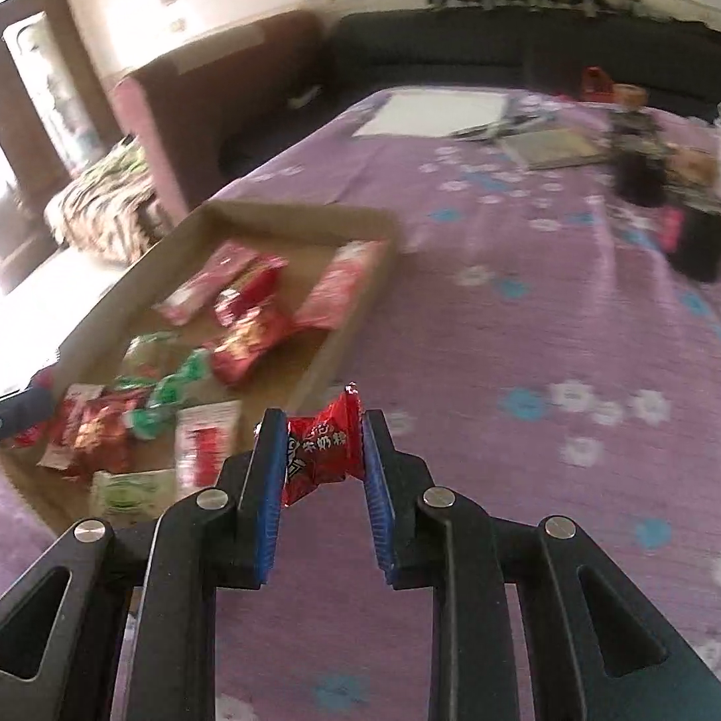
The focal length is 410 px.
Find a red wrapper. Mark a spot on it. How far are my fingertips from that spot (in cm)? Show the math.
Where the fingertips would meet: at (320, 427), depth ≈ 12.9 cm
Red wrapper: at (257, 285), depth ≈ 30.2 cm
Forward = object depth - fingertip depth = 30.2 - 12.9 = 17.3 cm
Right of the fingertips ≈ -4.6 cm
Down from the fingertips ≈ -5.8 cm
Distance = √(forward² + right² + down²) = √(17.3² + (-4.6)² + (-5.8)²) = 18.8 cm
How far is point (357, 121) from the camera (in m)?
0.553
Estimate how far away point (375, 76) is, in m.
1.375
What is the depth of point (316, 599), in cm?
15.5
